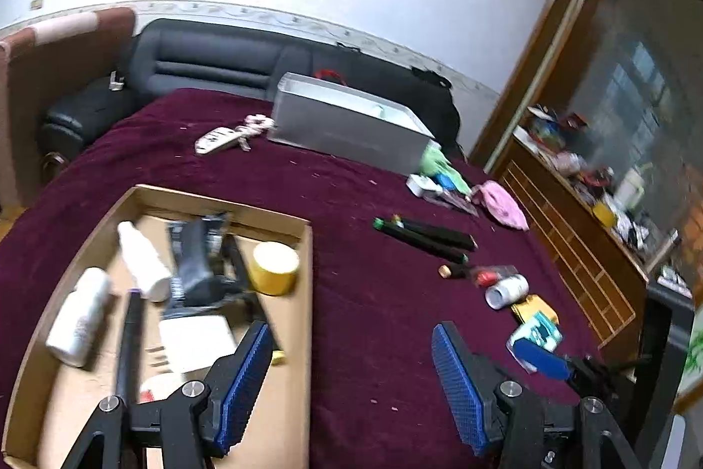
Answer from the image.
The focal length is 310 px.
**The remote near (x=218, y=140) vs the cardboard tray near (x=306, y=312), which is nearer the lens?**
The cardboard tray is closer.

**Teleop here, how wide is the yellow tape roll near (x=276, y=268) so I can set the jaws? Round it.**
Something like 5 centimeters.

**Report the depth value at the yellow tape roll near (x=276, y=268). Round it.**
Depth: 25 centimeters.

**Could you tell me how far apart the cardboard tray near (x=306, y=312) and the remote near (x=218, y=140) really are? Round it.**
About 32 centimeters, straight-line.

